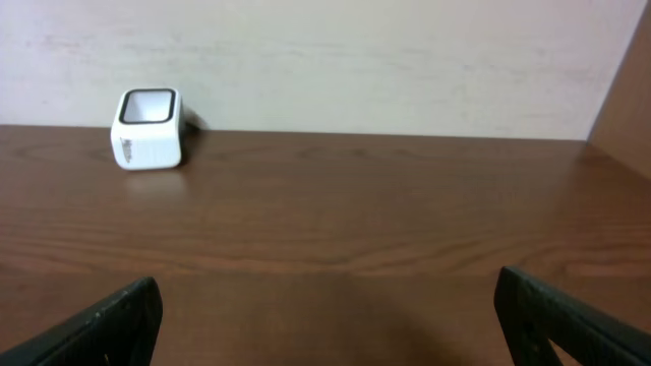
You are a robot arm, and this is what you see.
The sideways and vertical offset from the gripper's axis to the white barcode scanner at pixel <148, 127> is 24.3 centimeters to the left and 4.9 centimeters down.
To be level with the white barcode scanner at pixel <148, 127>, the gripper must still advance 36.8 centimeters.
